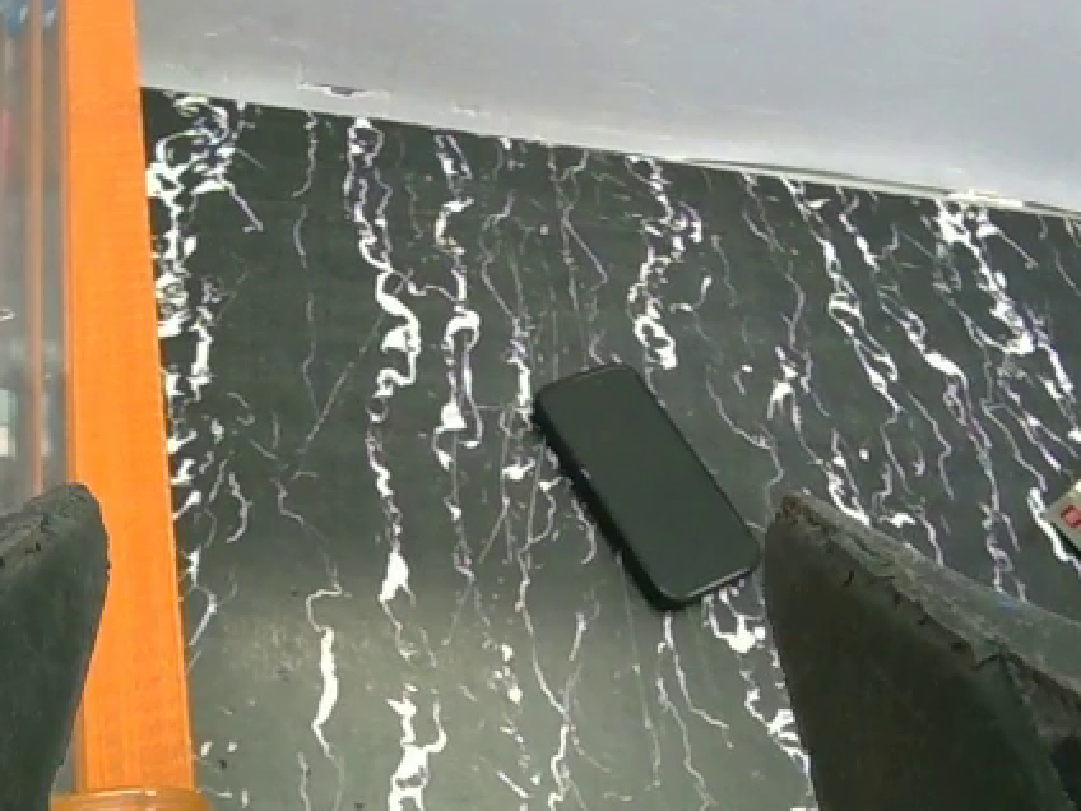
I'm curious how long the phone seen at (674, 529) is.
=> The maximum extent of the phone seen at (674, 529) is roughly 149 mm.
